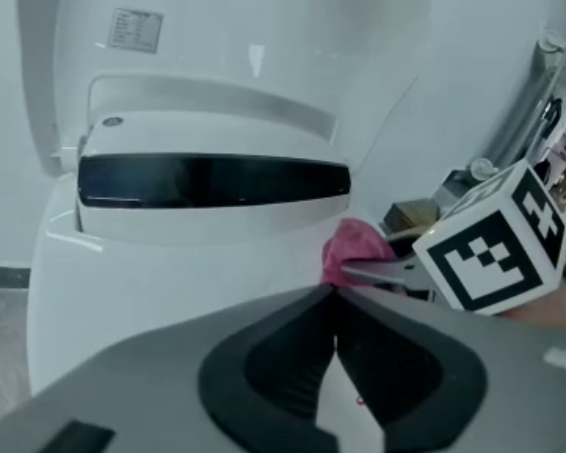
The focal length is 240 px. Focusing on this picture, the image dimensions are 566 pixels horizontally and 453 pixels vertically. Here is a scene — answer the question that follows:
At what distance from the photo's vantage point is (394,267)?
0.200 meters

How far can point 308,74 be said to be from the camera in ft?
0.867

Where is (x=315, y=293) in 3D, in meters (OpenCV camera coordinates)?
(0.014, 0.031, 0.108)

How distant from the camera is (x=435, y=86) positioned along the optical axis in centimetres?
54.0

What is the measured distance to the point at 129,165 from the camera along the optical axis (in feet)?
0.615

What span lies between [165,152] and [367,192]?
725mm

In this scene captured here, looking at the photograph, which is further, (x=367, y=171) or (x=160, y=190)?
(x=367, y=171)

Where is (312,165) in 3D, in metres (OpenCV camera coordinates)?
(0.036, -0.074, 0.281)

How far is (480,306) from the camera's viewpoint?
0.393ft

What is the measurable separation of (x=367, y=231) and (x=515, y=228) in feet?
0.495

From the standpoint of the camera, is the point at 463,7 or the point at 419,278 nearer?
the point at 419,278

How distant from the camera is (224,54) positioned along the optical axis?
21.2 centimetres

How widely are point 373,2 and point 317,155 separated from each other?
24.7cm

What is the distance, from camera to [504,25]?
414 millimetres

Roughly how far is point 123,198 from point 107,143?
0.059 meters

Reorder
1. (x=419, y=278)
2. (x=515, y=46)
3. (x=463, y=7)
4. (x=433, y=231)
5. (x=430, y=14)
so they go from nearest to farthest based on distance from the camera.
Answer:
1. (x=433, y=231)
2. (x=419, y=278)
3. (x=430, y=14)
4. (x=463, y=7)
5. (x=515, y=46)

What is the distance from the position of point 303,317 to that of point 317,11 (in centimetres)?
32.4

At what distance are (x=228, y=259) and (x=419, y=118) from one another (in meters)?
0.721

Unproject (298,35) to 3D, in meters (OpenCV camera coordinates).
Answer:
(0.011, -0.230, 0.227)

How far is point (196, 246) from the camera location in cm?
22.6

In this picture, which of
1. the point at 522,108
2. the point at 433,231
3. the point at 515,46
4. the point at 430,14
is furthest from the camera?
the point at 522,108

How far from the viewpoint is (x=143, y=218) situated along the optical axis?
19.7cm

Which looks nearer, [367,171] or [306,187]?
[306,187]
